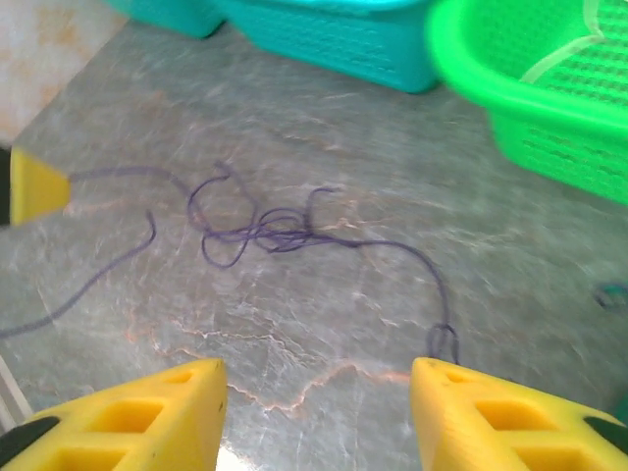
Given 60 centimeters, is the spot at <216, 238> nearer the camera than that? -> yes
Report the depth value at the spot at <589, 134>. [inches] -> Somewhere near 5.5 inches.
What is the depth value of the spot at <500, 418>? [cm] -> Estimated at 7.2 centimeters.
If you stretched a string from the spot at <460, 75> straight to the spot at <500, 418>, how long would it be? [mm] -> 142 millimeters or so.
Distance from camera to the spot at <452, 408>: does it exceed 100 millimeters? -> no
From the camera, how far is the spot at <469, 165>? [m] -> Depth: 0.252 meters.
